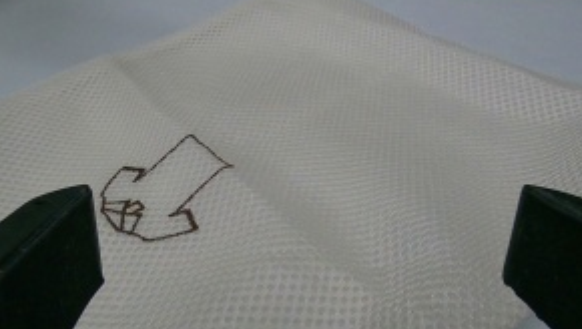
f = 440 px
- Give the 3D distance separating the point at (261, 75) and the point at (121, 137). I need it in centimeters. Just the number.
= 9.7
- For the log: distance between the point at (492, 105) and the point at (281, 19), in centimeters? Just the number.
= 15.8
- I want the depth gap: how far behind the point at (159, 229) is the point at (261, 75), in centimeters? Just the number.
= 9.2
- Find the distance between the point at (462, 169) and the camera. I need it in centimeters. Just the number.
= 22.1
- Guess how far the point at (121, 137) is from the lens. I need it in centimeters. Just the number.
= 23.7
